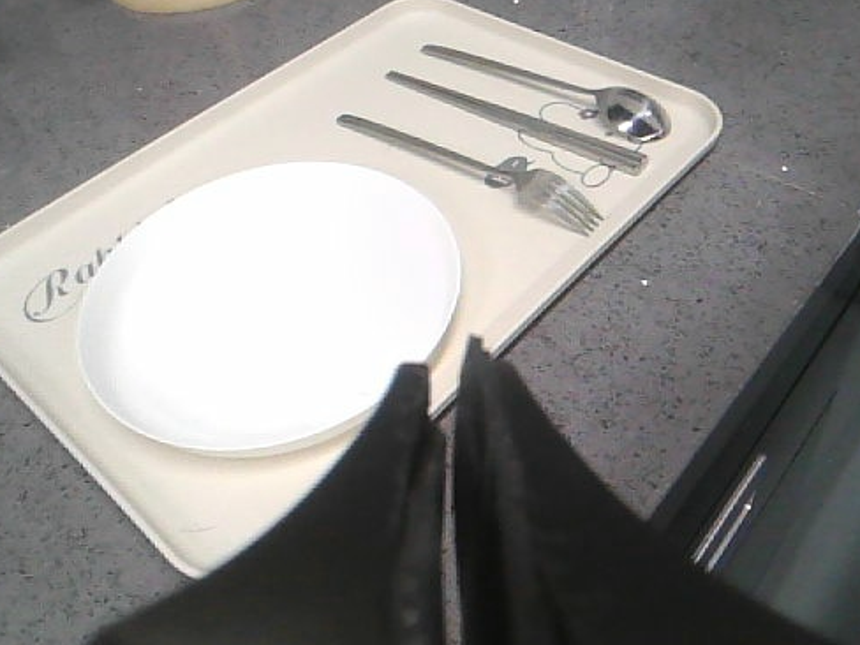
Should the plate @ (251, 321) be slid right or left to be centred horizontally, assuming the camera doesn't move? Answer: Right.
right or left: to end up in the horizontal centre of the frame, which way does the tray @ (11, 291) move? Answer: Right.
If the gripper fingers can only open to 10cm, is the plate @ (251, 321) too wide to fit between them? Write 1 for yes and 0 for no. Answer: 1
